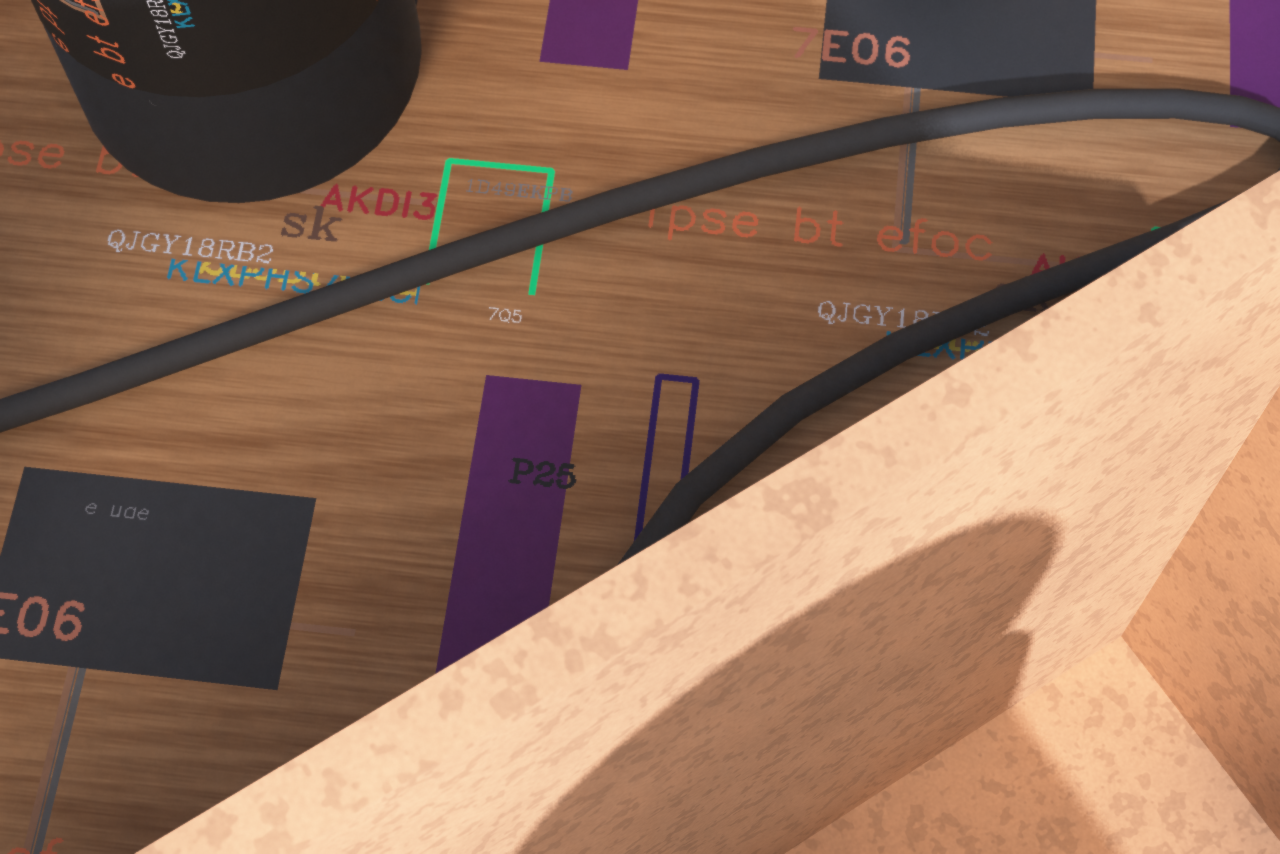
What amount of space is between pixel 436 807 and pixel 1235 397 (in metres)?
0.13

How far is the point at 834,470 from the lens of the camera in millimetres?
217

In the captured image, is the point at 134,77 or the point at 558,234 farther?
the point at 558,234

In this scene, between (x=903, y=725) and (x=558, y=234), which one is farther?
(x=558, y=234)

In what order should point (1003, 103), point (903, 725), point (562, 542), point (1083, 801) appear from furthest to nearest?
point (1003, 103), point (562, 542), point (1083, 801), point (903, 725)

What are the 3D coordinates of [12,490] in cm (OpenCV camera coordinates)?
(-12.5, 1.3, 40.2)

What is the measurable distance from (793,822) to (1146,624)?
0.254 ft

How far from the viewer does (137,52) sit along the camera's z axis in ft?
1.25

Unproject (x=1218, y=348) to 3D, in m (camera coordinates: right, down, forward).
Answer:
(0.071, -0.010, 0.248)

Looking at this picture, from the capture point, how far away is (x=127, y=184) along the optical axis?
432 millimetres

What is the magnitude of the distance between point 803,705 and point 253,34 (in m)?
0.18

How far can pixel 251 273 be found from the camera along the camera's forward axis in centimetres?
42.2

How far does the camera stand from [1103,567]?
31.9 centimetres

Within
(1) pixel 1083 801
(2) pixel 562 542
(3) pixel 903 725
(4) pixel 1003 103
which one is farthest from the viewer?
(4) pixel 1003 103

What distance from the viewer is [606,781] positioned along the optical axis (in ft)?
0.82

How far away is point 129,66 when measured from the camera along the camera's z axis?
0.39 m

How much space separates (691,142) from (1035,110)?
0.07 meters

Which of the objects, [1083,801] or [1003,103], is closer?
[1083,801]

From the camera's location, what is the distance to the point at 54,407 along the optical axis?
15.94 inches

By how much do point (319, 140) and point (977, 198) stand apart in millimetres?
139

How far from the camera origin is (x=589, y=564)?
0.39 metres

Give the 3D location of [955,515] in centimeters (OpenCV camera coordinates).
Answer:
(3.8, 1.1, 24.1)

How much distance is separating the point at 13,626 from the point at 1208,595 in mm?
223
